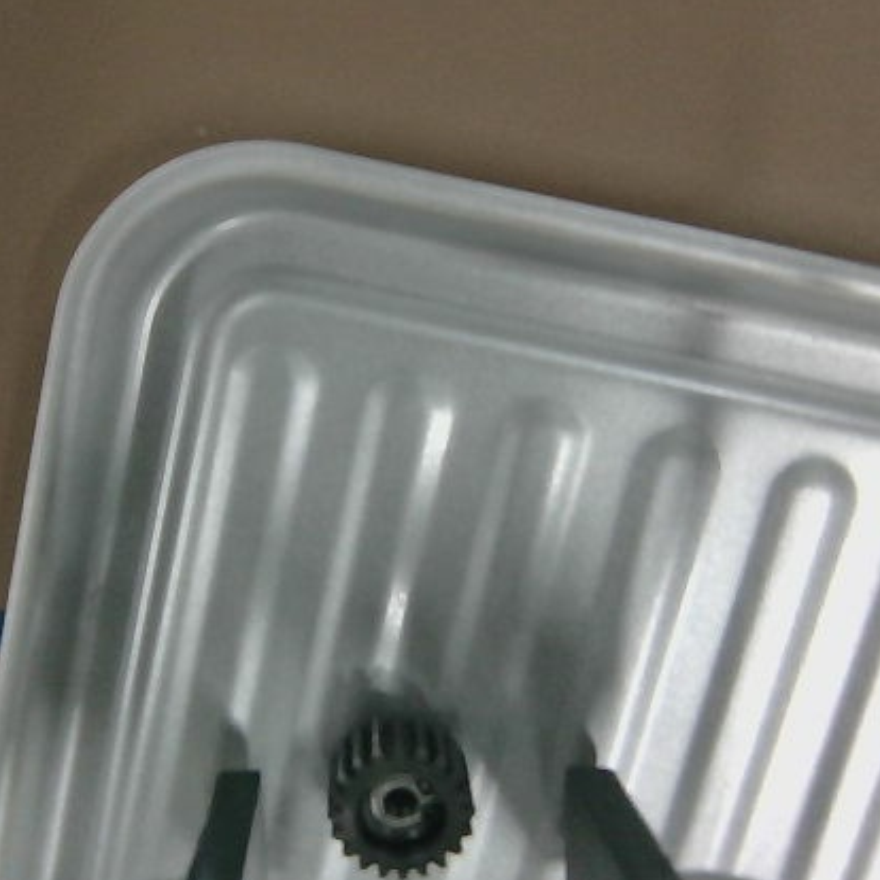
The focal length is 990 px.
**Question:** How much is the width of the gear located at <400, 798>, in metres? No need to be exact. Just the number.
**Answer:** 0.02

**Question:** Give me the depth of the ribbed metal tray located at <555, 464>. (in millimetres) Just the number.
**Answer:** 145

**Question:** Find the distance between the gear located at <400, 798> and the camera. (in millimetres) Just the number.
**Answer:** 147

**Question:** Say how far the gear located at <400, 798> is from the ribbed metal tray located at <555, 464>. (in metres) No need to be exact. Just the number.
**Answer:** 0.05

